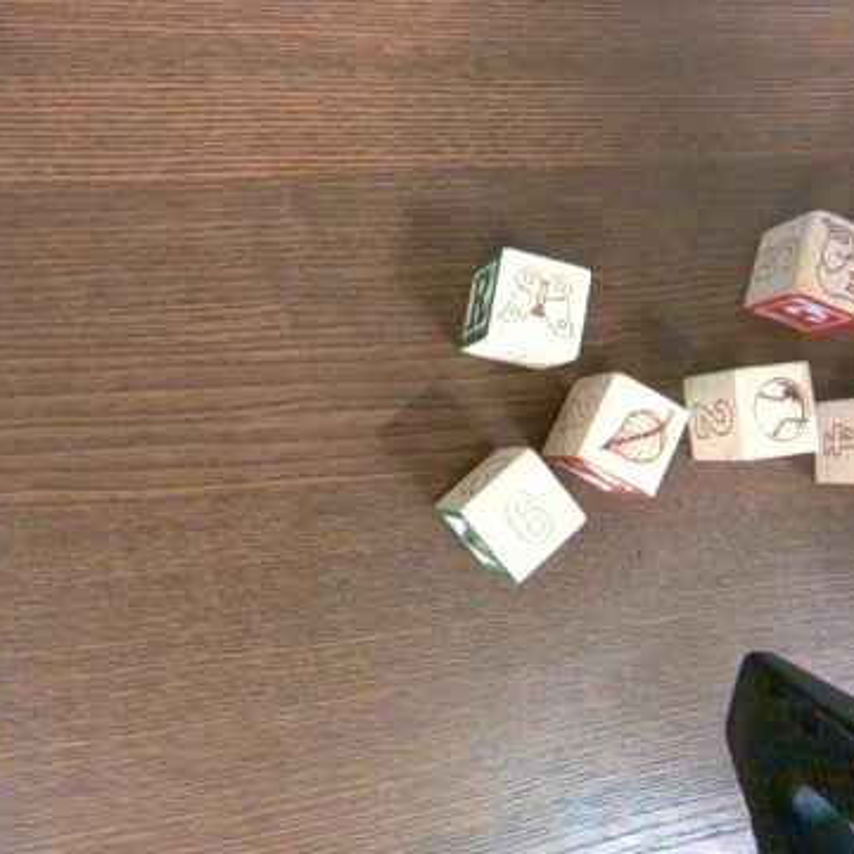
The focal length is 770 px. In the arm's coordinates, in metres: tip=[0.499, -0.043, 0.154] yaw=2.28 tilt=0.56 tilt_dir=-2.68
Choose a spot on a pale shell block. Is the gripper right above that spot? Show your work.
Pale shell block: pixel (511, 513)
Going straight down, the gripper lands at: (278, 571)
Offset right in the image ~ 0.069 m
Offset up in the image ~ 0.021 m
Image right, in the arm's axes = (cos(yaw), sin(yaw)) = (cos(2.28), sin(2.28)) = (-0.651, 0.759)
Image up, in the arm's axes = (-sin(yaw), cos(yaw)) = (-0.759, -0.651)
Move = offset right * image right + offset up * image up = 0.069 * (-0.651, 0.759) + 0.021 * (-0.759, -0.651) = (-0.061, 0.039) m
Target = tip + move = (0.499, -0.043) + (-0.061, 0.039) = (0.438, -0.004) m
Distance to move = sqrt((-0.061)**2 + 0.039**2) = 0.072 m
Lined up (within 0.02 m)? 0.072 >= 0.02, so no
